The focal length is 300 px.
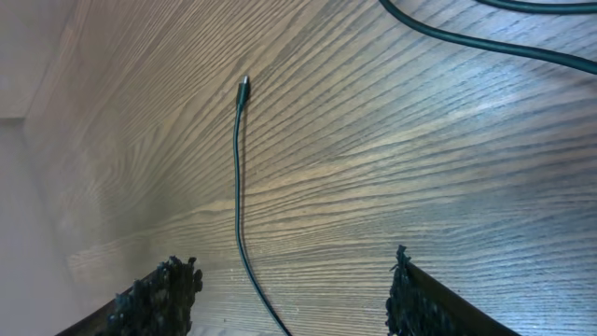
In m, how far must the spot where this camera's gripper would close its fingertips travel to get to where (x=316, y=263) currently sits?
0.196

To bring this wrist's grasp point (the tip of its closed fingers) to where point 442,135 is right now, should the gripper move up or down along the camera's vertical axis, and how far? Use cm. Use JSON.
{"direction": "up", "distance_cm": 5.5}

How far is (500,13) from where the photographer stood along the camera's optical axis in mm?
166

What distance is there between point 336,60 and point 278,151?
0.097 meters

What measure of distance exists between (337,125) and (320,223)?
89mm

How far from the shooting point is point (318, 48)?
0.777 feet

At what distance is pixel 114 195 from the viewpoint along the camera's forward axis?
532 millimetres

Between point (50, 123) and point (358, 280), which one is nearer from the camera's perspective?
point (358, 280)

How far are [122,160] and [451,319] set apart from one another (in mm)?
524

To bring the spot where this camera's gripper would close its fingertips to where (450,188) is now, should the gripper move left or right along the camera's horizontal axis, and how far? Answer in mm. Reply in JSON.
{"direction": "right", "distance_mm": 102}

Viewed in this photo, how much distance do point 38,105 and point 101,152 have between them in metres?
0.322

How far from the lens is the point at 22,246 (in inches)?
30.85

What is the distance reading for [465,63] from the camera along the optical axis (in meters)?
0.181

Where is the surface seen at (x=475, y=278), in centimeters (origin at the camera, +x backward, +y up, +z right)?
(-20.1, -7.5, 12.0)

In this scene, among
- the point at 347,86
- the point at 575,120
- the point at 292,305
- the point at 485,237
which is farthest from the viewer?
the point at 292,305

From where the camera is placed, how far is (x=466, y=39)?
0.177 metres

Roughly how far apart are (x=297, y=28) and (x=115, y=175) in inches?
16.86

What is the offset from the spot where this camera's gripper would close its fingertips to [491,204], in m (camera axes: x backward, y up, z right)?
(-0.093, 0.011, 0.122)

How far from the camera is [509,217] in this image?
0.599ft

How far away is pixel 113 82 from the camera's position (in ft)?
1.481

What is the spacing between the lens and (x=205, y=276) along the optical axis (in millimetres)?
402

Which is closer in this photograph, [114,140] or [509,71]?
[509,71]

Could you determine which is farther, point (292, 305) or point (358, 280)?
point (292, 305)

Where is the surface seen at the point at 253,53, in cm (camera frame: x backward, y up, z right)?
(-27.8, 10.4, -3.9)

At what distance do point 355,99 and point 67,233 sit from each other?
2.792ft

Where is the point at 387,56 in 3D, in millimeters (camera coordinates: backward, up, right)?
(-207, 75, 63)

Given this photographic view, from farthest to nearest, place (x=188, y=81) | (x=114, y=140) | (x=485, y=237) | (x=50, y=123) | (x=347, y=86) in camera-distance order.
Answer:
(x=50, y=123) → (x=114, y=140) → (x=188, y=81) → (x=347, y=86) → (x=485, y=237)
